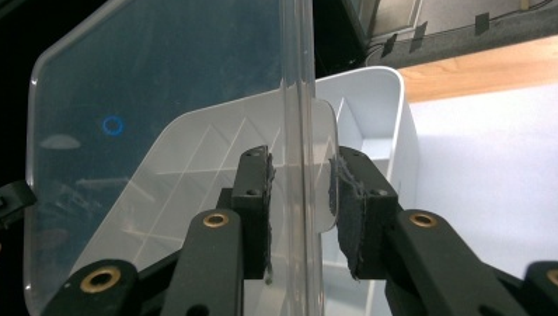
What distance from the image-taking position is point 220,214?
74mm

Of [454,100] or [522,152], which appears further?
[454,100]

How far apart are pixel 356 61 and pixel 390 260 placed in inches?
61.63

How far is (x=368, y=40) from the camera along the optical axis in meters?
1.528

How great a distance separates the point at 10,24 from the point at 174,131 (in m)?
1.029

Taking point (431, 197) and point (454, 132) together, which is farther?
point (454, 132)

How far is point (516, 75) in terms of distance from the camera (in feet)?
0.942

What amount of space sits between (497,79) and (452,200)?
0.497ft

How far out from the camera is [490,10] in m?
1.313

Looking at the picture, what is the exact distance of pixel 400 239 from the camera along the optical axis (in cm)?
6.8

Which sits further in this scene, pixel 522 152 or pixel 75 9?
pixel 75 9

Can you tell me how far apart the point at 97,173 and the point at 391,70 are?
0.792ft

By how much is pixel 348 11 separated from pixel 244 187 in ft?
4.682

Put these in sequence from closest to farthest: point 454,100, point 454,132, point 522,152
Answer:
point 522,152 → point 454,132 → point 454,100

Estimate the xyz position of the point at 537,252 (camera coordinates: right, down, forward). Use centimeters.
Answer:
(15.5, 5.6, 18.3)

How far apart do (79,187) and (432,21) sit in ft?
5.491

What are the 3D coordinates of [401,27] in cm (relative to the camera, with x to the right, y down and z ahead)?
(63.9, -67.9, 157.8)

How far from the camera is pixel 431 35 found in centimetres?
141.4

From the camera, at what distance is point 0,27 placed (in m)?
0.847

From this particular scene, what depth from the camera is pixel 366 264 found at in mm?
79

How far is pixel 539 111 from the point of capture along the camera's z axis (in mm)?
234

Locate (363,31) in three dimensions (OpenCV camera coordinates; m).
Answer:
(0.417, -0.621, 1.493)

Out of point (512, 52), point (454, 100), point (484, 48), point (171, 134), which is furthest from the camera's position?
point (484, 48)
